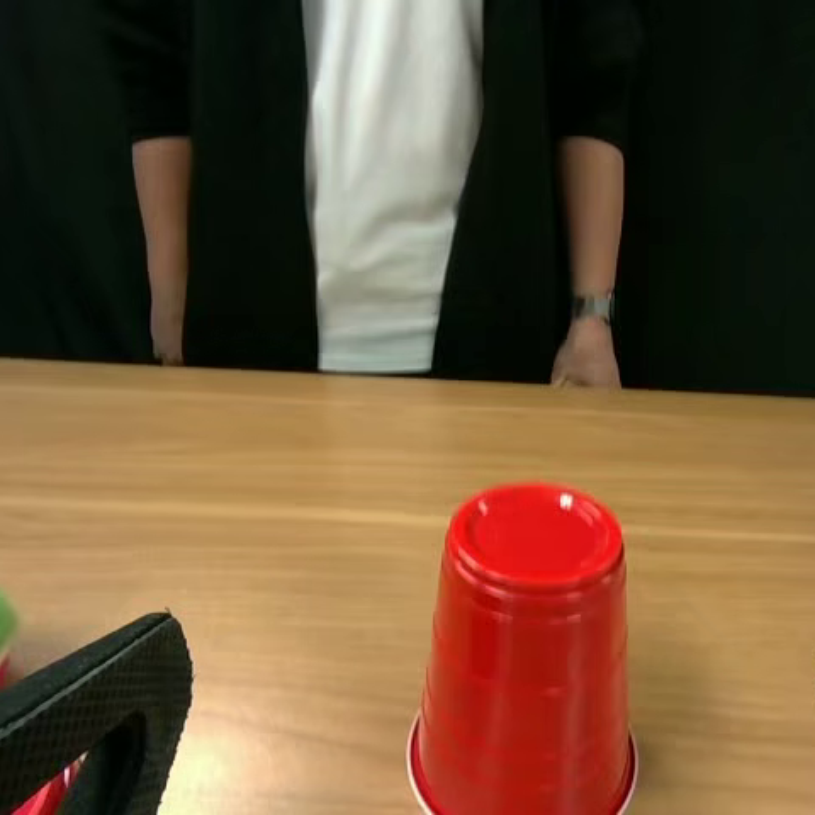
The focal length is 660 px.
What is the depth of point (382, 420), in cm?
56.4
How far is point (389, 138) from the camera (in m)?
0.60
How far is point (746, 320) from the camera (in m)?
0.79
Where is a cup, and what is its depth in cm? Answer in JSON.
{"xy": [522, 725], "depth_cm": 22.5}
